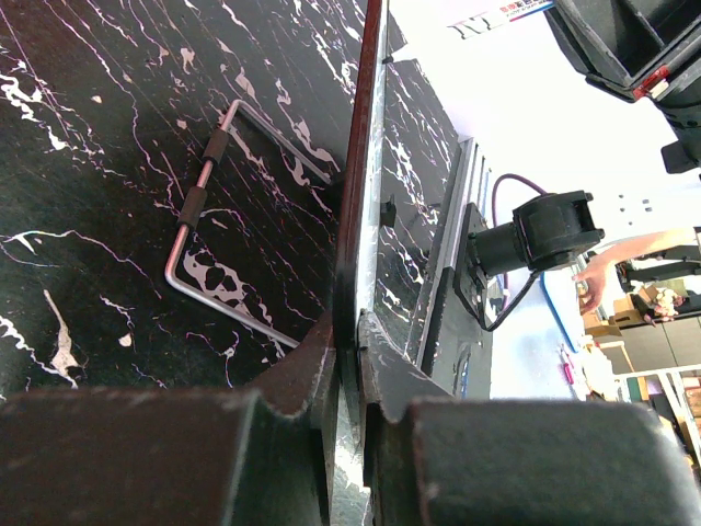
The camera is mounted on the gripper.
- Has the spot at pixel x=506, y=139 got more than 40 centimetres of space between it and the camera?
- Yes.
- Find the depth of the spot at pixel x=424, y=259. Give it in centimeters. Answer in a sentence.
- The camera is 47.8 centimetres from the spot at pixel x=424, y=259.
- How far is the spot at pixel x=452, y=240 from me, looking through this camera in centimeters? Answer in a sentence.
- It's roughly 53.7 centimetres from the lens.
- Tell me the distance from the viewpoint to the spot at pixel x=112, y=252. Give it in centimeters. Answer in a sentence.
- It's roughly 20.1 centimetres from the lens.
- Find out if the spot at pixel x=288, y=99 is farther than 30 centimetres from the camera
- Yes.
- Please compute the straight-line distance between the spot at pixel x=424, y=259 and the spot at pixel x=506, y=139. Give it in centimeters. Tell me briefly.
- Estimated: 43.3 centimetres.
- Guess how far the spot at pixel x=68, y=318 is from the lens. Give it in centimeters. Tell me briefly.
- 17.9 centimetres, roughly.
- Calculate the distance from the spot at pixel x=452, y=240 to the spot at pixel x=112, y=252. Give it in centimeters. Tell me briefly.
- Estimated: 41.3 centimetres.
